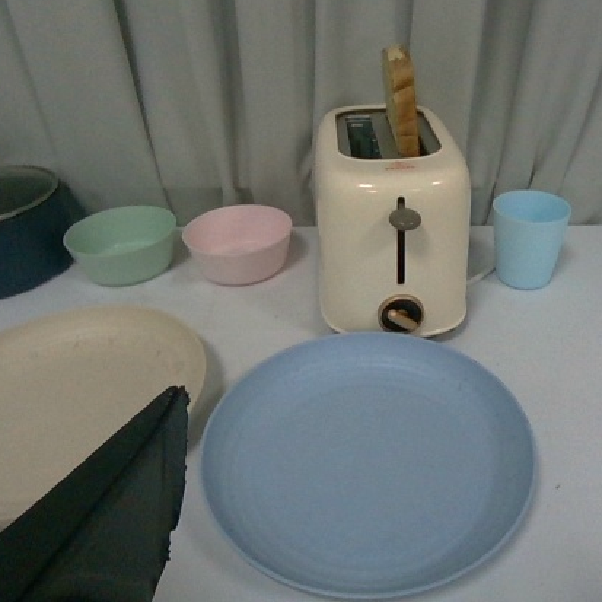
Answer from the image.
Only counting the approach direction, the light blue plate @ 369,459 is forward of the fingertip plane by 0.205 metres.
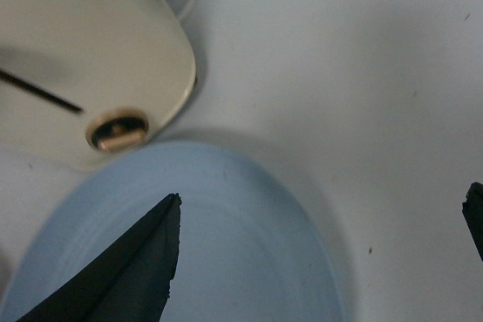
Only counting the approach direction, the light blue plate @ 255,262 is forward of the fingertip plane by 0.064 metres.
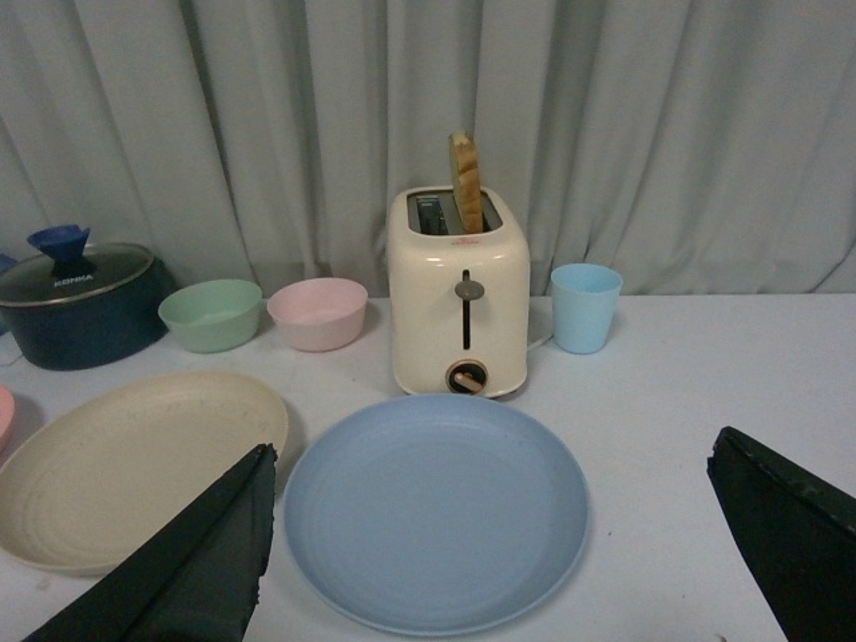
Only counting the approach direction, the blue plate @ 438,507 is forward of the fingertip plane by 0.211 metres.
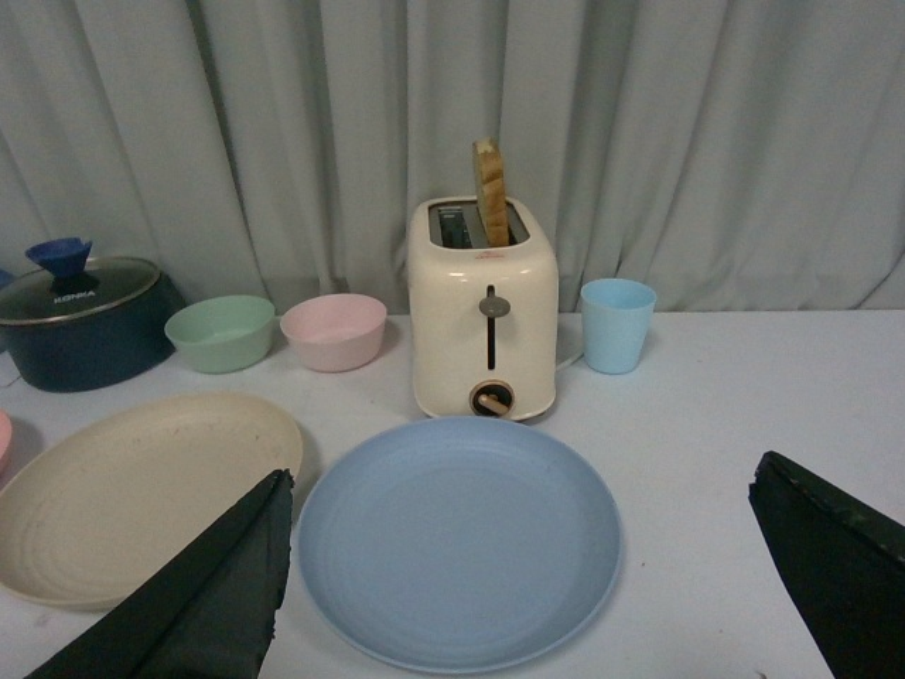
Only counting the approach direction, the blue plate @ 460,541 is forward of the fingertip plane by 0.206 metres.
